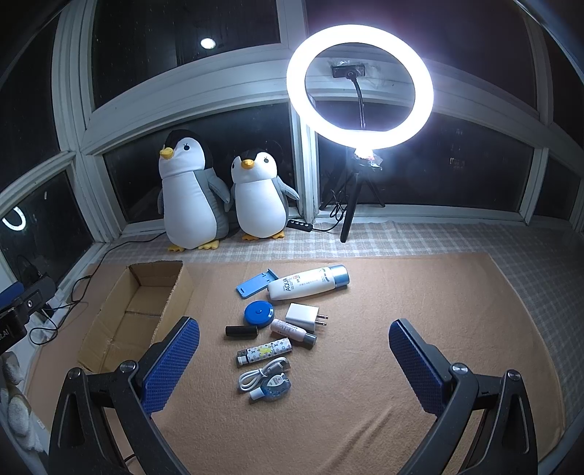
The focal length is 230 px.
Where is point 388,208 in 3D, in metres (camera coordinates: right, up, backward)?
(0.272, 0.130, -0.593)

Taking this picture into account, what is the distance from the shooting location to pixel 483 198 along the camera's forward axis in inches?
21.60

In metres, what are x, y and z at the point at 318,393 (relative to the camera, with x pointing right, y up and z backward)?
(0.033, -0.184, -0.256)

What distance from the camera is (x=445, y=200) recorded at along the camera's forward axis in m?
0.58

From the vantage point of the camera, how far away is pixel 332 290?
400mm

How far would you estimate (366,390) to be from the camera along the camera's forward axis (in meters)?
0.25

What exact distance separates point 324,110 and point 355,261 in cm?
35.2

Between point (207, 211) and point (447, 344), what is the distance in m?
0.56

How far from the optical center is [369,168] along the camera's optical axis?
460 millimetres

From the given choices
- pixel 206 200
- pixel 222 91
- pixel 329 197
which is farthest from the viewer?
pixel 329 197

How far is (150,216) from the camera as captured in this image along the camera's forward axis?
2.170ft

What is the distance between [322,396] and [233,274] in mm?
296

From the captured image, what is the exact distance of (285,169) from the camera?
21.86 inches

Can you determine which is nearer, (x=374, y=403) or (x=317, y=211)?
(x=374, y=403)

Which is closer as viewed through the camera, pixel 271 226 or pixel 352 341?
pixel 352 341

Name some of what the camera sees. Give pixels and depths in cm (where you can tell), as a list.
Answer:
- lit ring light (360, 86)
- tan mat (419, 292): 37.1 cm

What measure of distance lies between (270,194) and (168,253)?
319mm

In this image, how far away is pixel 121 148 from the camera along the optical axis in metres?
0.50
